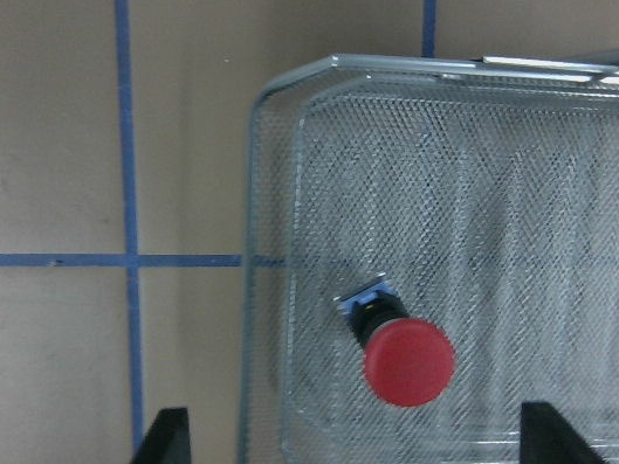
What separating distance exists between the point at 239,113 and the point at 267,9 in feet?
0.277

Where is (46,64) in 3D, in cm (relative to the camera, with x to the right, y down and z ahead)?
(-20.5, -13.0, 41.9)

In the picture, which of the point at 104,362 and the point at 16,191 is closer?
the point at 16,191

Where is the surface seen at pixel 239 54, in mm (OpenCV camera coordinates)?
(-56, -142, 428)

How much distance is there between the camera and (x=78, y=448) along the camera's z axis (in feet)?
1.569

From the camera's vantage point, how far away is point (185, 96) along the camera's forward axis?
1.413 feet

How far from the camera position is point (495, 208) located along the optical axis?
0.441 m

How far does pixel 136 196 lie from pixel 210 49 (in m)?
0.133

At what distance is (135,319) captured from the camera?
18.15 inches

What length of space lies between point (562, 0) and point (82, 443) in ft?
1.822

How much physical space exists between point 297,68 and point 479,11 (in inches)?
6.14

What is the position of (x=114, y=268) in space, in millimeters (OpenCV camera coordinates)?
(-162, 30, 452)

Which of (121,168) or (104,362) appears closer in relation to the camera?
(121,168)

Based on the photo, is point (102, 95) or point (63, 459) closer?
point (102, 95)

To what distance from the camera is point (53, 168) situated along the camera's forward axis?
17.07 inches

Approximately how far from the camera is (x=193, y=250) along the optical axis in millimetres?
454

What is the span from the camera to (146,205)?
0.444 metres

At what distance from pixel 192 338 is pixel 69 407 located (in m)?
0.122

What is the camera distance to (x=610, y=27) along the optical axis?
445 mm

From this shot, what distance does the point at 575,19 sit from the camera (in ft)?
1.449

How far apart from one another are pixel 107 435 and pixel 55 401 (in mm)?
53
